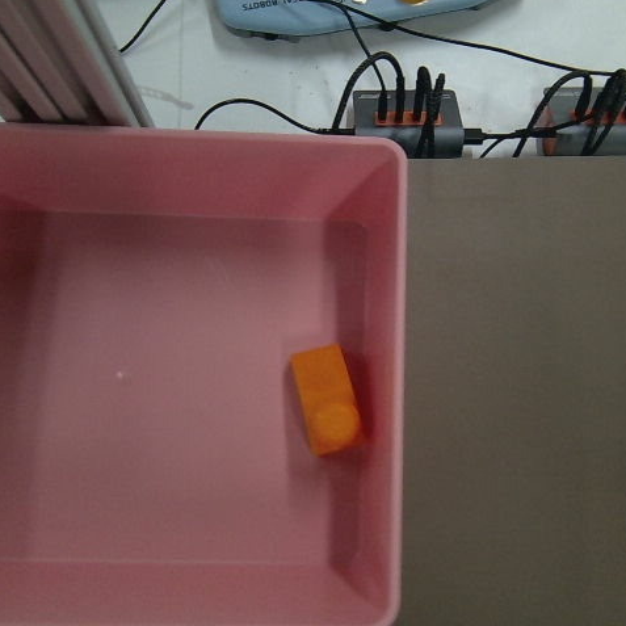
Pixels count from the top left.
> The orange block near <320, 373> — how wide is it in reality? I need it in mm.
30 mm
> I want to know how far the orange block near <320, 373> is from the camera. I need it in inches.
14.3 in
